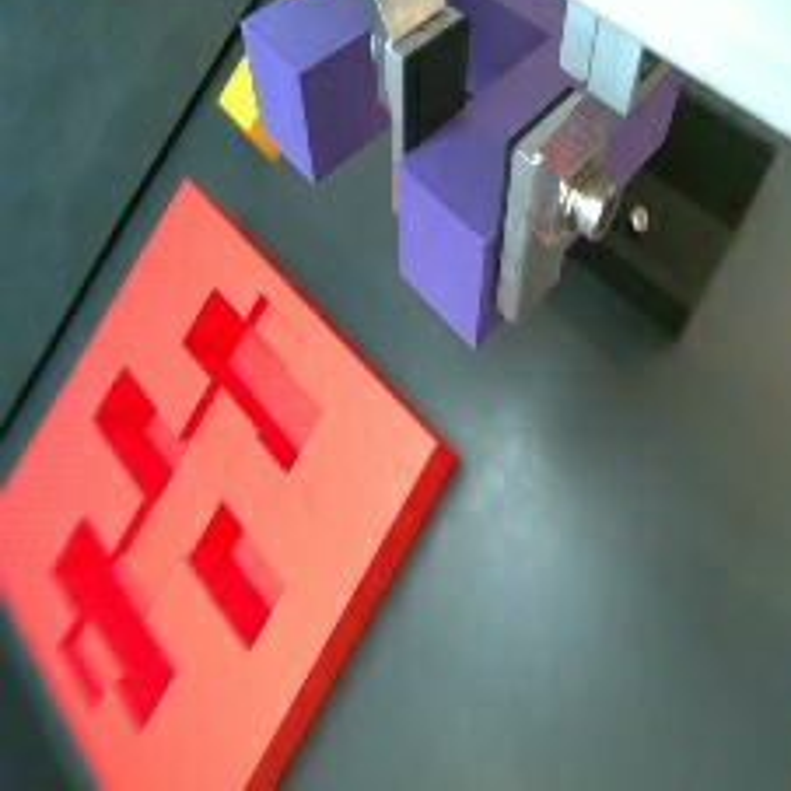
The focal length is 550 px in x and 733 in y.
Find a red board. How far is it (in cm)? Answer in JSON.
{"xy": [218, 498], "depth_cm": 33.2}
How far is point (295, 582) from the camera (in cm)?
29.9
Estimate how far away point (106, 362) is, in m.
0.363
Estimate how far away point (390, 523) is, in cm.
29.1
